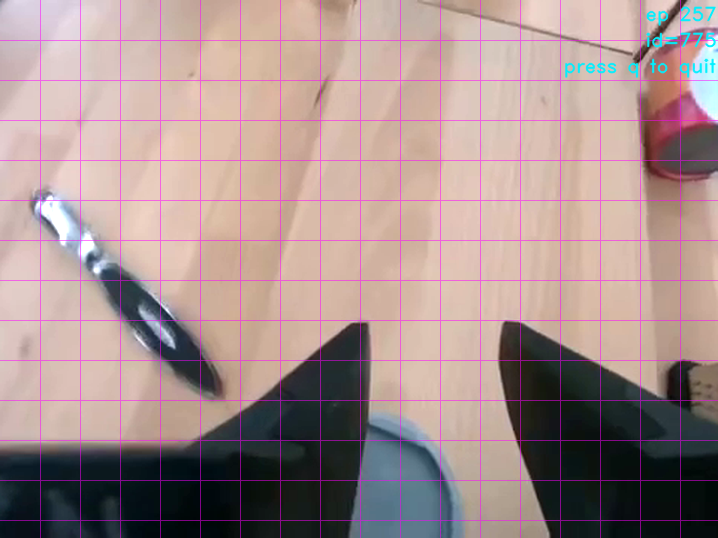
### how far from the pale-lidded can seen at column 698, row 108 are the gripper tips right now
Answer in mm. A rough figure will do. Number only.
301

